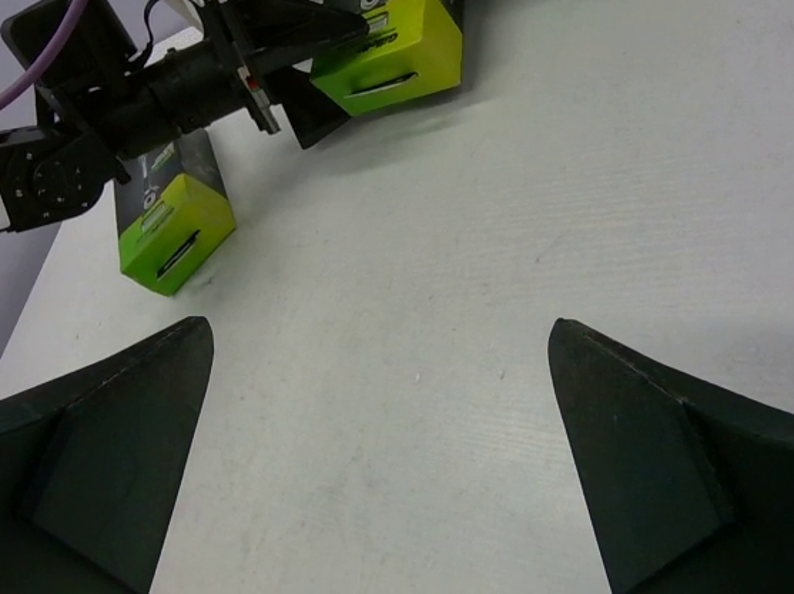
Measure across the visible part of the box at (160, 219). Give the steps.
Physical span ~ 10.8 cm
Edges: (118, 233), (227, 199)
Span in pixels = sqrt((227 - 118)**2 + (233 - 199)**2) = 114 px
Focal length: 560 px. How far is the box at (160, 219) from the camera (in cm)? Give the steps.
Distance = focal length * physical span / span in pixels = 560 * 10.8 / 114 = 53.1 cm
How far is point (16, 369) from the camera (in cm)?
67.7
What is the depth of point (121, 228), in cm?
53.4
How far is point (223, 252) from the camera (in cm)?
51.4
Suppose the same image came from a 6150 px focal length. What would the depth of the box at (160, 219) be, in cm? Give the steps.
Distance = focal length * physical span / span in pixels = 6150 * 10.8 / 114 = 582.6 cm
